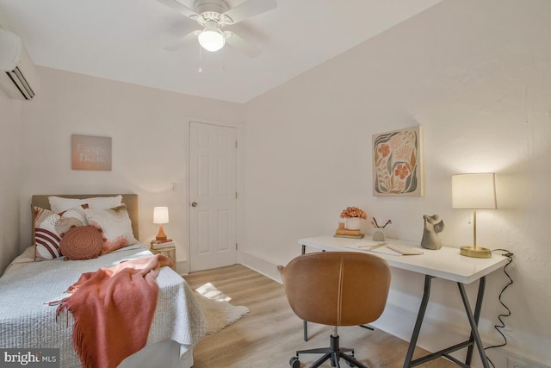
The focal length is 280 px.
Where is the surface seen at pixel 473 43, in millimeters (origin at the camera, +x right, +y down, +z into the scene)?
(1332, -946, 1901)

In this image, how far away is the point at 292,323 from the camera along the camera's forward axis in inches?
97.3

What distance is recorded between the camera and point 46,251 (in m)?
2.42

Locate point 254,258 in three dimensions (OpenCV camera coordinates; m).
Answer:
(-0.30, 1.07, 4.07)

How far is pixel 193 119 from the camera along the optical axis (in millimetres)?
4000

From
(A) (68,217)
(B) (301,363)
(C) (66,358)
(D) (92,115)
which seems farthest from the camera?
(D) (92,115)

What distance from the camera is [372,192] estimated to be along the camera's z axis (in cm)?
252

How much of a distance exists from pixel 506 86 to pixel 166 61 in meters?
2.92

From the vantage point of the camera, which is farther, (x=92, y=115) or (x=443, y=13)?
(x=92, y=115)

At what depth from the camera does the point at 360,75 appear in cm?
265

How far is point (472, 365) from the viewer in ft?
6.01

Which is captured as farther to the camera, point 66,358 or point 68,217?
point 68,217

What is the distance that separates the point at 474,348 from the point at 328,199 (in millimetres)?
1623

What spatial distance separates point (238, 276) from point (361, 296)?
2542 mm

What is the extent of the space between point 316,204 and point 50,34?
114 inches

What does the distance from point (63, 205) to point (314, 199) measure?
102 inches

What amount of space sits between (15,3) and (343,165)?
113 inches

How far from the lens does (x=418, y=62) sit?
7.23ft

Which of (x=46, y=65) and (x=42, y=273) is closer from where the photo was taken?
(x=42, y=273)

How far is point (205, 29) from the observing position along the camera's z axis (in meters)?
2.00

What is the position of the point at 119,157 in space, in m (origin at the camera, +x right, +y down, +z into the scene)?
(-1.92, -0.33, 3.47)

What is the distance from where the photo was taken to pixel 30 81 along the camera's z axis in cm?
258

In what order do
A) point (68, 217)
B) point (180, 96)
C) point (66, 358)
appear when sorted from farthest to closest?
1. point (180, 96)
2. point (68, 217)
3. point (66, 358)
